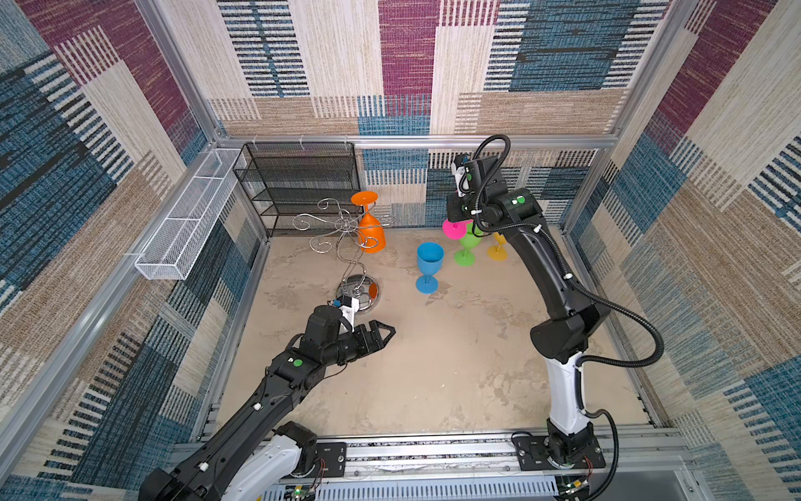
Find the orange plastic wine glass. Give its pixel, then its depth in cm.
(371, 236), 93.6 cm
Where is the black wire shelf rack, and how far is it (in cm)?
(294, 188), 112.2 cm
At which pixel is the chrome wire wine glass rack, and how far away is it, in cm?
(347, 228), 79.7 cm
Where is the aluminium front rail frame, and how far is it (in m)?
(473, 469), 0.737 m
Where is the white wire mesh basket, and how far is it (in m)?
(174, 250), 0.718 m
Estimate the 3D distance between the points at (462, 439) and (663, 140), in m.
0.915
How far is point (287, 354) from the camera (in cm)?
58.1
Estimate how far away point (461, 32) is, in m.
0.766
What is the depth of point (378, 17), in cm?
73.3
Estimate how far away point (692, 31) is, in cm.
73.2
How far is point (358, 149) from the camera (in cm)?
102.3
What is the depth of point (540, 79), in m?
0.859
